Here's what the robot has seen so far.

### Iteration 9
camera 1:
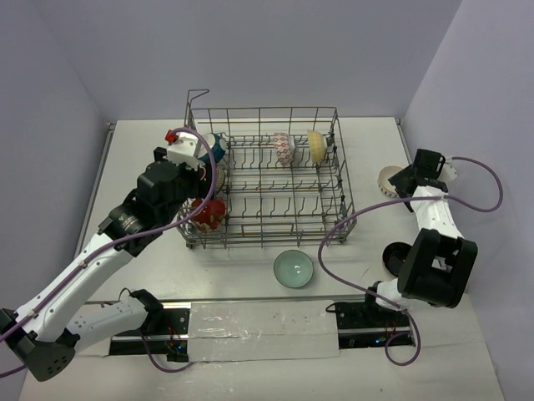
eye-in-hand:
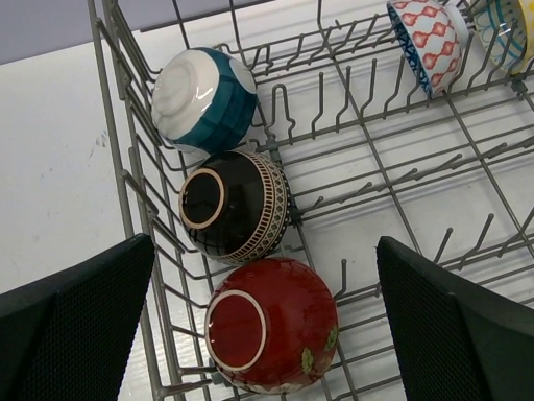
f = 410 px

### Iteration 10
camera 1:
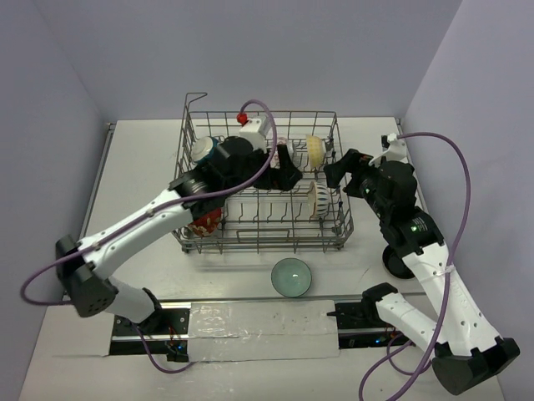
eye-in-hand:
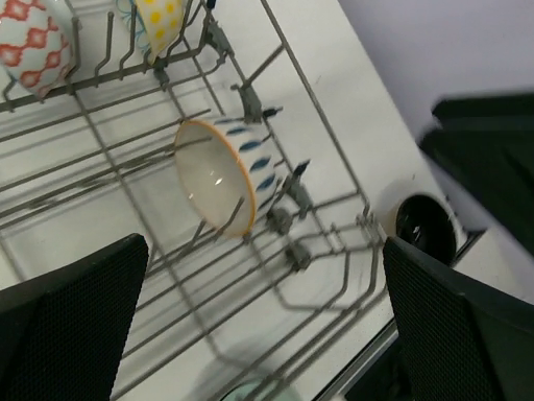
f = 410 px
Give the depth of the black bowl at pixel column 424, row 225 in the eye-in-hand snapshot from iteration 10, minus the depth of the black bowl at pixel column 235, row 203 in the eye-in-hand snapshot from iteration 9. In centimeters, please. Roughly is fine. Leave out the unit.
22
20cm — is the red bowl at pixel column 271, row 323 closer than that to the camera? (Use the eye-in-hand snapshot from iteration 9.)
No.
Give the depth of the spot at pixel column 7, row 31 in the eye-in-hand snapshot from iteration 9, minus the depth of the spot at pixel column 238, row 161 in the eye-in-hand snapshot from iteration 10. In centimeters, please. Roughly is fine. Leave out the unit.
21
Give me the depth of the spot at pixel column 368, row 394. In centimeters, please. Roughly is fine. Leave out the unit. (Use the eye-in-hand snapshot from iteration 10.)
49
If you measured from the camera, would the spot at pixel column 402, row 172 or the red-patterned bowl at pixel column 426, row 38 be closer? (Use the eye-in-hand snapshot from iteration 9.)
red-patterned bowl at pixel column 426, row 38
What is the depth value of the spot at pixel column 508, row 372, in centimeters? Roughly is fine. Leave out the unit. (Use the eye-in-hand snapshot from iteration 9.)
6
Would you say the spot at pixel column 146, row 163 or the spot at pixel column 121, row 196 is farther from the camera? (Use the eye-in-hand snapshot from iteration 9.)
spot at pixel column 146, row 163
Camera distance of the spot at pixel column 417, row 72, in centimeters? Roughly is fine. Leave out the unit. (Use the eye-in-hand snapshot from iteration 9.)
49
